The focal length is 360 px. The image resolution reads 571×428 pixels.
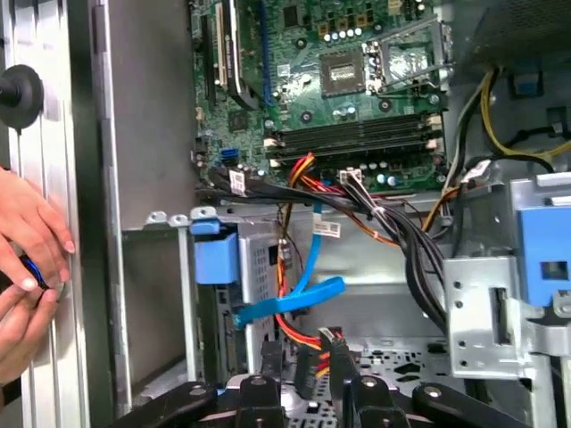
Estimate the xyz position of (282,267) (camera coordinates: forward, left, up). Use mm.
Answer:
(296, 1, -41)

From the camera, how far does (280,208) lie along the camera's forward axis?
0.988 ft

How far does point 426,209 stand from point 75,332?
0.439 meters

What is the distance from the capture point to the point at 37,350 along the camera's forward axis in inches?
17.92

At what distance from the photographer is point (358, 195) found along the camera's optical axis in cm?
27.8

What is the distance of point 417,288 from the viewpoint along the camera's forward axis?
0.221m

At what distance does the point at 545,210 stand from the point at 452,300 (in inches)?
2.37

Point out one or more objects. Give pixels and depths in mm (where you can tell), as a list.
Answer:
- blue bracket (214,259): 220 mm
- flat blue disk wire (300,300)
- black connector (308,364): 178 mm

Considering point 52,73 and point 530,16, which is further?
point 52,73

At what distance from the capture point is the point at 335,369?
132 mm

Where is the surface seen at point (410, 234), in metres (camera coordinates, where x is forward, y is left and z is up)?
(0.251, -0.090, -0.012)

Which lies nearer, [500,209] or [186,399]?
[186,399]

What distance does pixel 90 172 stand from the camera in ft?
0.737

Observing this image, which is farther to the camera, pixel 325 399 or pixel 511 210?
pixel 325 399

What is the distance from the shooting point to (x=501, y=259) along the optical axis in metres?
0.174

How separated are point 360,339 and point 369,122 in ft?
0.686

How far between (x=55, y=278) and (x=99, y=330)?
10.19 inches

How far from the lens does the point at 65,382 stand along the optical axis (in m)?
0.446
